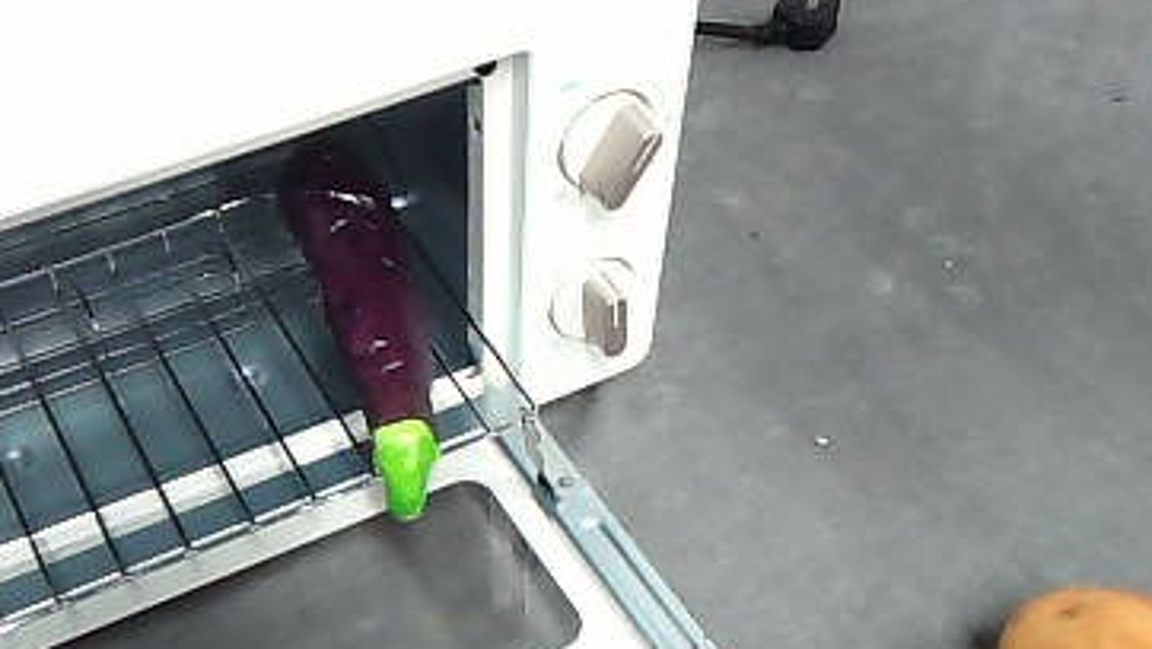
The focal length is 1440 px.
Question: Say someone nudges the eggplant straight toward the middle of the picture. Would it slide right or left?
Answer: right

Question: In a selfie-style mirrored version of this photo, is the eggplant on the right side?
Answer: yes

